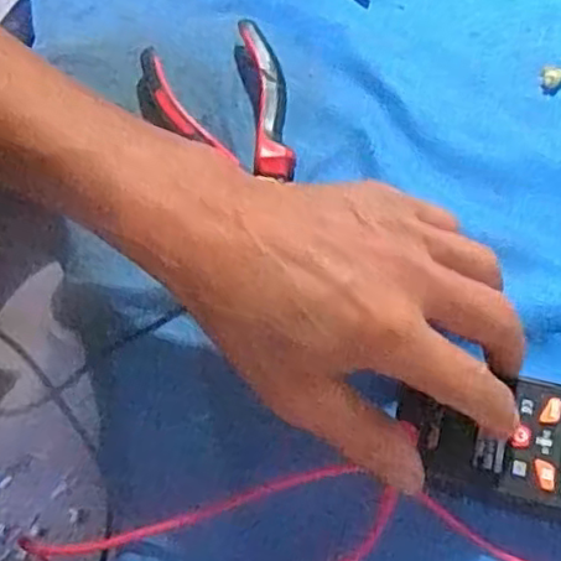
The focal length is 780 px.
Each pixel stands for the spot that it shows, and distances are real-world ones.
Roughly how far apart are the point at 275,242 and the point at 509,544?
0.175m

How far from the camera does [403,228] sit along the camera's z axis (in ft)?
1.028

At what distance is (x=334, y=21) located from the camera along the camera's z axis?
1.524 feet

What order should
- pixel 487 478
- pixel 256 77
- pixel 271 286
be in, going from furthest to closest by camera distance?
pixel 256 77, pixel 487 478, pixel 271 286

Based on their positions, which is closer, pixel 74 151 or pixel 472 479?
pixel 74 151

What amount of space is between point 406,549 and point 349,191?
159 millimetres

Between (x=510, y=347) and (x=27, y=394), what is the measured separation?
31.77 inches

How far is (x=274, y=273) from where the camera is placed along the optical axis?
0.298 metres

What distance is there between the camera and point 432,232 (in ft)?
1.053

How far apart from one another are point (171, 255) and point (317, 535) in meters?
0.145

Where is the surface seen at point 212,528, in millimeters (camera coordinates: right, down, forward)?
(-30, 109, 364)

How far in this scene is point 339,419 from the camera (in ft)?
1.043

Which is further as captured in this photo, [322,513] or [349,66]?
[349,66]

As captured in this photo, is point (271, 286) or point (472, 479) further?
point (472, 479)

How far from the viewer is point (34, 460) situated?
99.7 cm

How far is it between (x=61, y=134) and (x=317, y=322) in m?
0.129

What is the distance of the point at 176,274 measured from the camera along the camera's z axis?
308 millimetres

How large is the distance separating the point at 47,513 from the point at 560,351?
2.514 feet

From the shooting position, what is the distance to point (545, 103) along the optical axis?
1.452 feet

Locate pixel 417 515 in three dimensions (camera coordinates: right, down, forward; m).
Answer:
(0.061, 0.103, 0.356)

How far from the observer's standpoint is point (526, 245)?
404 millimetres

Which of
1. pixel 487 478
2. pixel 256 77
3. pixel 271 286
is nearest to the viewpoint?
pixel 271 286

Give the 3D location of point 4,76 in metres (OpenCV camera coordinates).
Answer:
(-0.115, -0.085, 0.324)
